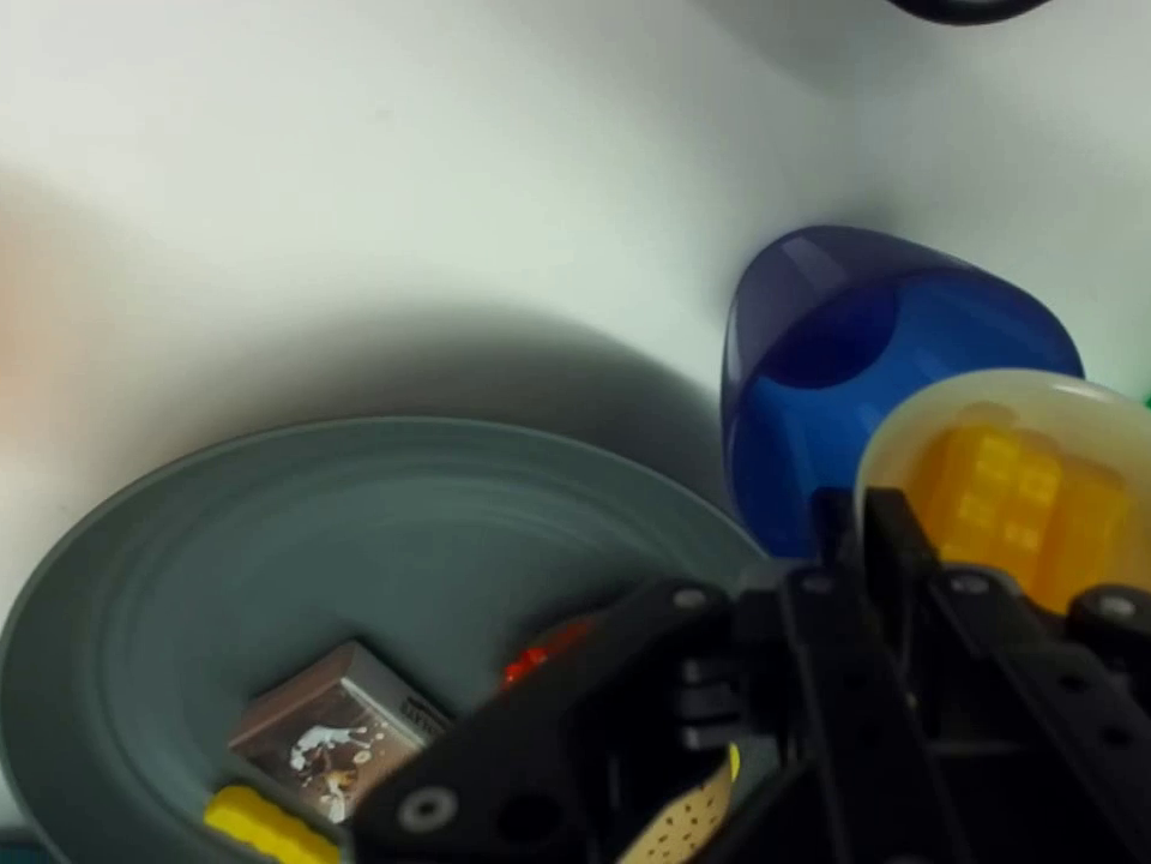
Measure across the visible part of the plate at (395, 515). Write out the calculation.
Real size ≈ 19.5 cm
Opposite edges: (7, 778), (589, 448)
Apparent size = √((589 − 7)² + (778 − 448)²) = 669 px
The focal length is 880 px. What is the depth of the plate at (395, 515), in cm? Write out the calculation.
Depth = focal length × real size ÷ apparent size = 880 × 19.5 ÷ 669 = 25.7 cm
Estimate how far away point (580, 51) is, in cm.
21.6
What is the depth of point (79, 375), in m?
0.243
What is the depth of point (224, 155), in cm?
21.9
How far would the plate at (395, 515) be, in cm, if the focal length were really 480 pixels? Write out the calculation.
Depth = focal length × real size ÷ apparent size = 480 × 19.5 ÷ 669 = 14.0 cm
